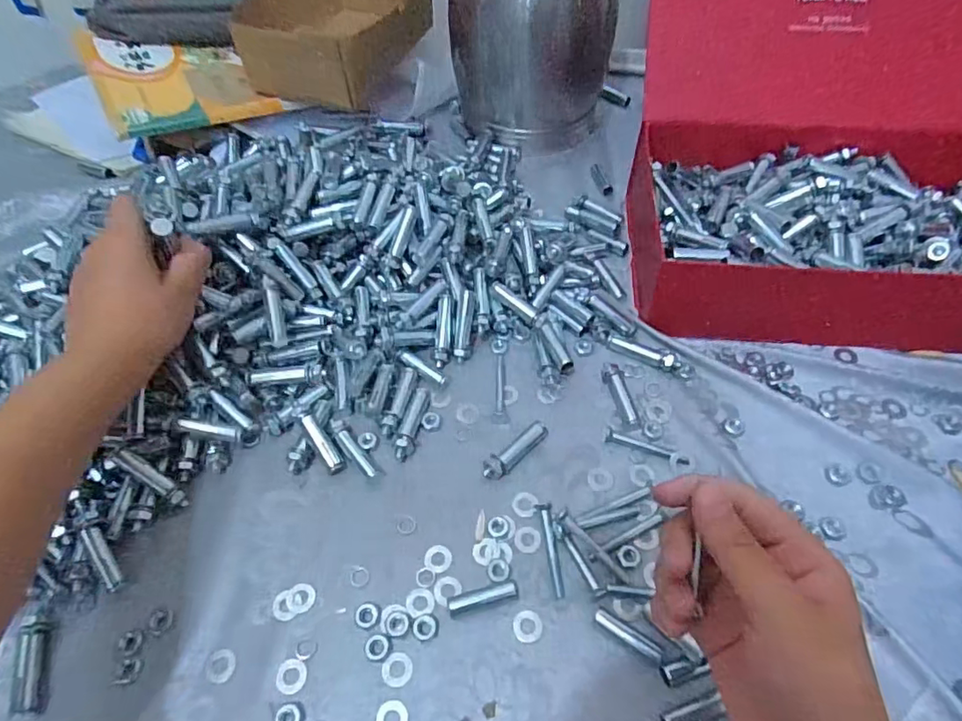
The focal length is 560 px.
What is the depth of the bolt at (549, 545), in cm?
33.6
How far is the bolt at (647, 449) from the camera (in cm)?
37.5
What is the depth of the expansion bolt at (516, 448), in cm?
37.3
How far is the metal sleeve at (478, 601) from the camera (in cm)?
31.8
